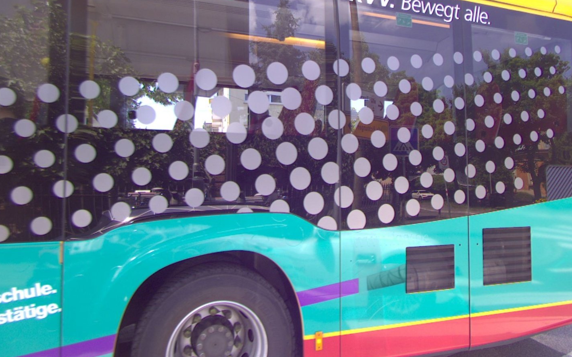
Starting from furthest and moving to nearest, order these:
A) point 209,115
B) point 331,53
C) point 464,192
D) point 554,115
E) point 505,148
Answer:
point 554,115 → point 505,148 → point 464,192 → point 331,53 → point 209,115

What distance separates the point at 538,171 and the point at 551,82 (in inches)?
36.2

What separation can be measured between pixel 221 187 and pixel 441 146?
61.0 inches

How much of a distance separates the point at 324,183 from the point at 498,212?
1.45 metres

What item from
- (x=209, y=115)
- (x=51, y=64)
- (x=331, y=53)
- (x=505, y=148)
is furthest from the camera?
(x=505, y=148)

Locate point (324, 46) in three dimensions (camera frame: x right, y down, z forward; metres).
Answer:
(0.25, -0.82, 2.55)

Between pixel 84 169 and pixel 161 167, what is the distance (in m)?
0.38

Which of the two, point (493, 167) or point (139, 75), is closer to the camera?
point (139, 75)

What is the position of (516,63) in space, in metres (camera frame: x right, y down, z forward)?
(1.84, -0.88, 3.08)

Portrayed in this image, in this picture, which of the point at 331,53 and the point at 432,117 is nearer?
the point at 331,53

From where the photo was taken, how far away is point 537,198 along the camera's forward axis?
3.05m

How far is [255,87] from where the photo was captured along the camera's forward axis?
2392 mm

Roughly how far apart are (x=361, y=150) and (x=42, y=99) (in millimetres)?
1896

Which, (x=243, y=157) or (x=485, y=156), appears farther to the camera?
(x=485, y=156)

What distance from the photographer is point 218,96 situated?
7.53 feet

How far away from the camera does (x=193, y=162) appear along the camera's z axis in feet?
7.44

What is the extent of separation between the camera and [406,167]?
268 centimetres

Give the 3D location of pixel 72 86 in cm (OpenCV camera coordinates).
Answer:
(-112, -47, 212)

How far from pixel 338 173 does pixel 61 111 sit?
1597 mm

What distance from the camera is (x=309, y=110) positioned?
2.53 m

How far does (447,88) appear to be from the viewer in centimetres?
287

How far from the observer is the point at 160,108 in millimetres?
2211

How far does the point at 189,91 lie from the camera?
2.30 meters
